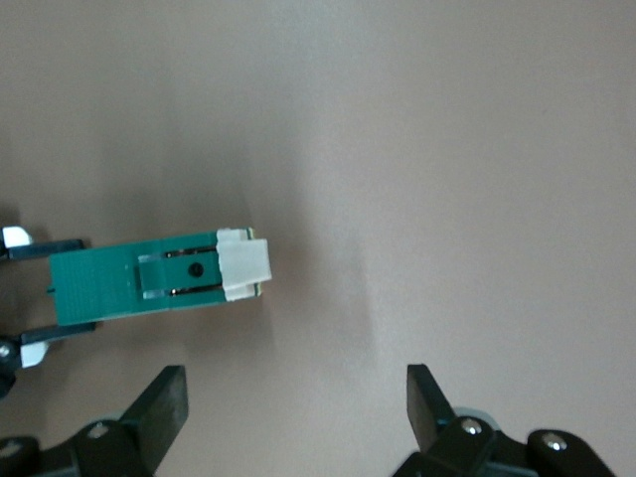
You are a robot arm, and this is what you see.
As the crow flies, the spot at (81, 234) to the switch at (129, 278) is 0.06 m.
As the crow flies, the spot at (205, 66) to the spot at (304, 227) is 0.13 m.
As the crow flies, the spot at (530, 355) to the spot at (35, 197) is 0.36 m.
